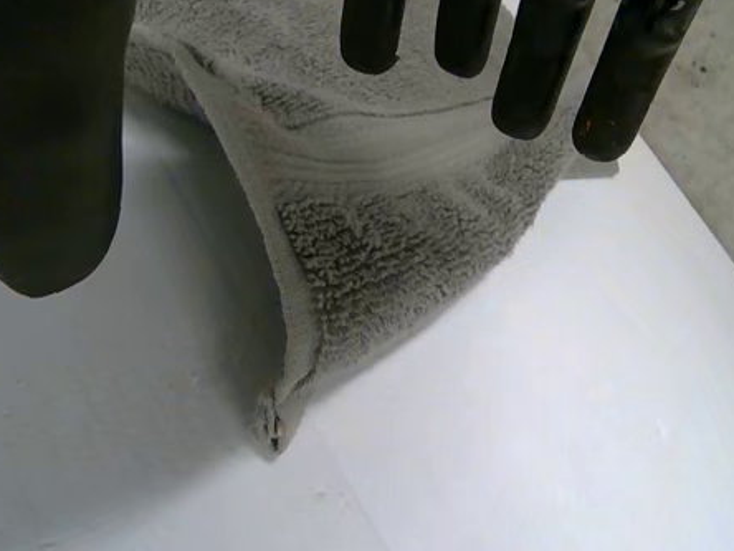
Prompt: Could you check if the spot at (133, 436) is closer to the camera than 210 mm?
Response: yes

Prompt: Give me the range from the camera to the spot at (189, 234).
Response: Close to 175 mm.

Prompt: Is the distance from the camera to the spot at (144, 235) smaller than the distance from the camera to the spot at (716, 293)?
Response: yes

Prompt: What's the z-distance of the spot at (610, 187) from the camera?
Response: That's 456 mm.

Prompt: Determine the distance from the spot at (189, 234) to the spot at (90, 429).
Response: Looks like 58 mm.

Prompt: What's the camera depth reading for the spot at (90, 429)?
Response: The depth is 137 mm.

